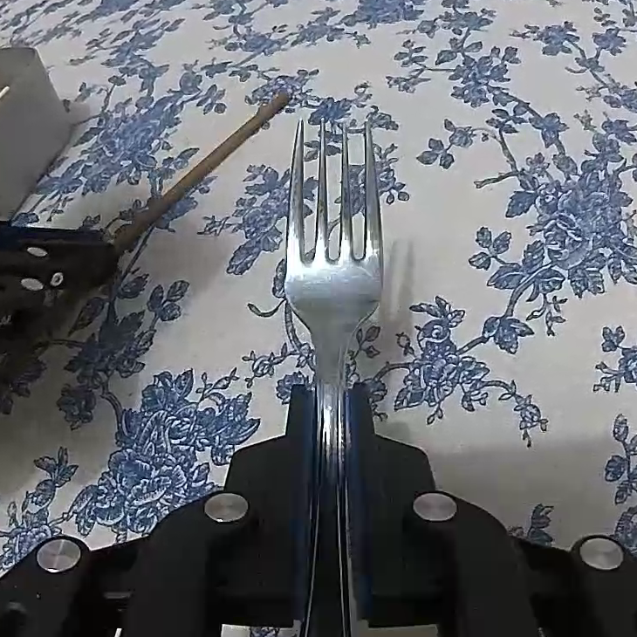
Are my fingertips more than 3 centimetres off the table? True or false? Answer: true
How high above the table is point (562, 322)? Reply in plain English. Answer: Measured up from the table, point (562, 322) is at 0.0 centimetres.
